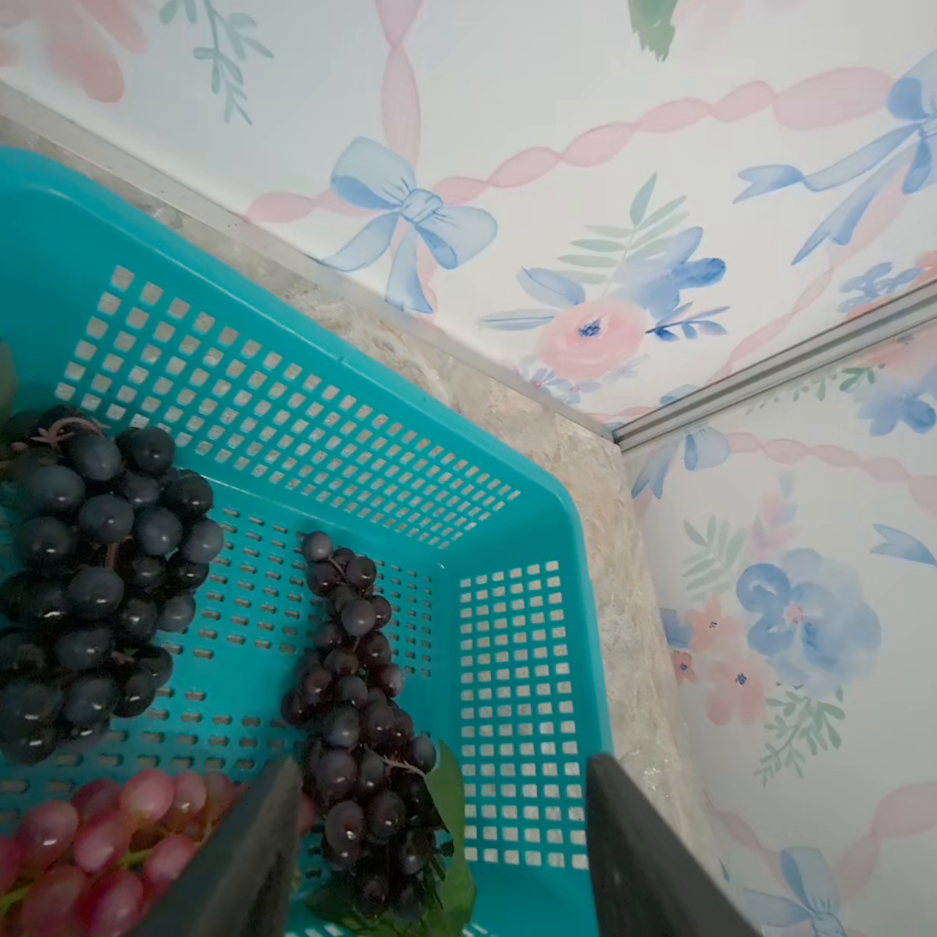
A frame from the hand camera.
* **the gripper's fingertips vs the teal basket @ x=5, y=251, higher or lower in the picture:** lower
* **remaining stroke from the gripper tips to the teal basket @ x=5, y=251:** 0.128 m
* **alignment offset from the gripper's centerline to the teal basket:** left 0.148 m, up 0.072 m
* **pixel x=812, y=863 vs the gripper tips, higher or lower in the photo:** lower
